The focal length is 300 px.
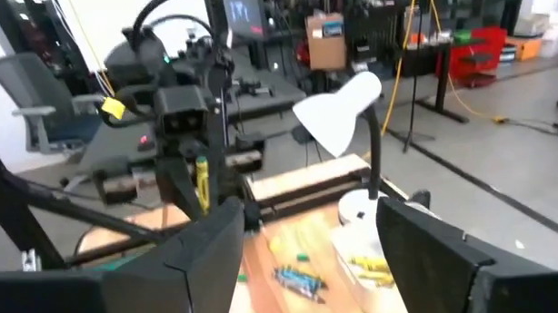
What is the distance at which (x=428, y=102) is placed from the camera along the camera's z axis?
3272 mm

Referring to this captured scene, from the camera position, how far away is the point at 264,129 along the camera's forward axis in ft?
10.758

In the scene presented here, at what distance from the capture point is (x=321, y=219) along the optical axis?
674mm

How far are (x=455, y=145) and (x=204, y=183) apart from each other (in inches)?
106.62

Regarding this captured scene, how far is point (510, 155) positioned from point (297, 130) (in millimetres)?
1807

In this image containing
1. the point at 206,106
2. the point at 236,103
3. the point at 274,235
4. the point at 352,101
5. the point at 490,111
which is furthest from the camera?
the point at 490,111

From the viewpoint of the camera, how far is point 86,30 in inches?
101.97

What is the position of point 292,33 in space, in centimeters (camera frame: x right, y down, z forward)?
(15.5, -143.4, 341.9)

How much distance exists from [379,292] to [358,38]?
2.011m

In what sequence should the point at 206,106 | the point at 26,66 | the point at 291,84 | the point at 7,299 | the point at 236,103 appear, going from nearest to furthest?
1. the point at 7,299
2. the point at 206,106
3. the point at 236,103
4. the point at 291,84
5. the point at 26,66

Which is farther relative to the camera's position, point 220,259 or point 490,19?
point 490,19

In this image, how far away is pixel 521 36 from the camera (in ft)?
14.158

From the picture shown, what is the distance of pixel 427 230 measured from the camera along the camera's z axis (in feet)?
0.245

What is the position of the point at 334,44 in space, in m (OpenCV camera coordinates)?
(0.415, -0.835, 2.174)

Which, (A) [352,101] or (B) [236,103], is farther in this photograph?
(B) [236,103]

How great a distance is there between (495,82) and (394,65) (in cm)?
224.1

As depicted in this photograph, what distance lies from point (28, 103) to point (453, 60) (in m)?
4.271

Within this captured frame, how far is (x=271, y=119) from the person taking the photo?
3.522 meters

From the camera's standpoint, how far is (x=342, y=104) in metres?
0.532

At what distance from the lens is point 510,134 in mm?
2506

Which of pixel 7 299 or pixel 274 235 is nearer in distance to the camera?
pixel 7 299

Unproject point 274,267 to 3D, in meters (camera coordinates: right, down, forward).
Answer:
(-0.008, 0.215, 0.570)

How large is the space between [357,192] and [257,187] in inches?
10.74
